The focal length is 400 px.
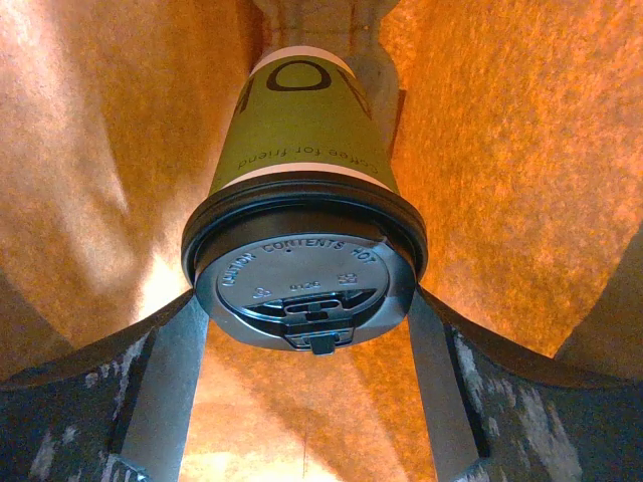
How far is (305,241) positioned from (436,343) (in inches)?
1.74

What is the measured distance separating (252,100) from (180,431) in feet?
0.40

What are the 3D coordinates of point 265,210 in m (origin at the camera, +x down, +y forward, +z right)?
(-0.009, 0.111, -0.016)

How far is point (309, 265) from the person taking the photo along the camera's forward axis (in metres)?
0.12

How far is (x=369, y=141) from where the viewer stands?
143mm

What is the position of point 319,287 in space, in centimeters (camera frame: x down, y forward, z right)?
(1.4, 12.3, -0.1)

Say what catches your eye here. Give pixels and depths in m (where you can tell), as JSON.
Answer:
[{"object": "brown paper bag", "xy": [503, 151]}, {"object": "takeout coffee", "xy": [306, 131], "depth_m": 0.131}, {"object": "black lid", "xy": [302, 265], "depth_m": 0.116}]

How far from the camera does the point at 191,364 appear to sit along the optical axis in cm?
12.1

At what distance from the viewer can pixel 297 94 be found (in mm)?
150

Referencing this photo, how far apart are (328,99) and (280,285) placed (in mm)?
74

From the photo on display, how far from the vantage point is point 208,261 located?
0.373 ft

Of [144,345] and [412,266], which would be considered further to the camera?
[412,266]

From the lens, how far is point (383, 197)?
115 mm

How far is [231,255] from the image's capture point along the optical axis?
11.1 cm

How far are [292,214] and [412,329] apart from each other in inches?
2.30

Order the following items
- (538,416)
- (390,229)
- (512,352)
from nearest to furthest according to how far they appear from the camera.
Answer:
(538,416)
(512,352)
(390,229)

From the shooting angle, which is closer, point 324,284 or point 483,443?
point 483,443

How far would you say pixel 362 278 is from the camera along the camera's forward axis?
0.401 ft
